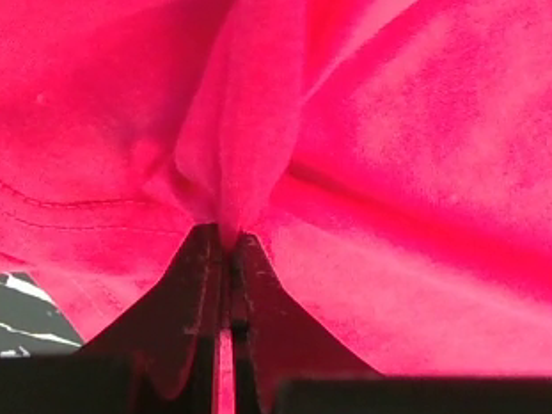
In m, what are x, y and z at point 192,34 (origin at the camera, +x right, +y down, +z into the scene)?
(-0.017, -0.035, 0.137)

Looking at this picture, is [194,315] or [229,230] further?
[229,230]

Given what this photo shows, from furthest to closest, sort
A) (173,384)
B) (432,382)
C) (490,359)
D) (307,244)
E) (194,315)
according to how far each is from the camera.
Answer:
(490,359), (307,244), (194,315), (173,384), (432,382)

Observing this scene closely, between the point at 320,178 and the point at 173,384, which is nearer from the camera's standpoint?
the point at 173,384

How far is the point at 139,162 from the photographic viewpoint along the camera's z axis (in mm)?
155

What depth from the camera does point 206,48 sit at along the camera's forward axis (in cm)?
13.9

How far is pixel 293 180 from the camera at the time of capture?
15.9 cm

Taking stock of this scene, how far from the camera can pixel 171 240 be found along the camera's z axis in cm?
16.8

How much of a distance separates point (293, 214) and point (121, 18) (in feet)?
0.194

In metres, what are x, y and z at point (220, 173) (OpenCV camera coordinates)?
(-0.012, -0.007, 0.144)

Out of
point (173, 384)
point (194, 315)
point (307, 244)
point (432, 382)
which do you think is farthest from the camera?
point (307, 244)

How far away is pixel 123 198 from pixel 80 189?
0.010 metres

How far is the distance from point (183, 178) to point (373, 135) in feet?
0.143

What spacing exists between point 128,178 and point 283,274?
60 mm

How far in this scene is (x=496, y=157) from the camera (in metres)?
0.155

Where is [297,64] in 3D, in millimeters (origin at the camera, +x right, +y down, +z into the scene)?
(4, -27, 130)

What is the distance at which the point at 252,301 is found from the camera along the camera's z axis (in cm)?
10.1

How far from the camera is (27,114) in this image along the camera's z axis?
14.6cm

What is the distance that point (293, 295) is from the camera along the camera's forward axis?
0.104 meters

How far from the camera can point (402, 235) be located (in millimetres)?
166

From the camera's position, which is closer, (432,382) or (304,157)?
(432,382)
